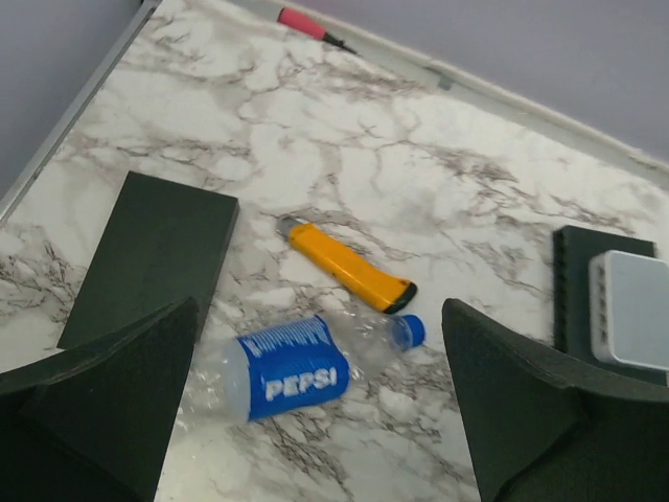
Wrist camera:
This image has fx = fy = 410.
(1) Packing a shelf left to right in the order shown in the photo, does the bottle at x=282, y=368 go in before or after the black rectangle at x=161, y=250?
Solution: After.
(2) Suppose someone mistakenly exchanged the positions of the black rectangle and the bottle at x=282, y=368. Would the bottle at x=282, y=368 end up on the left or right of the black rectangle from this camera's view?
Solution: Left.
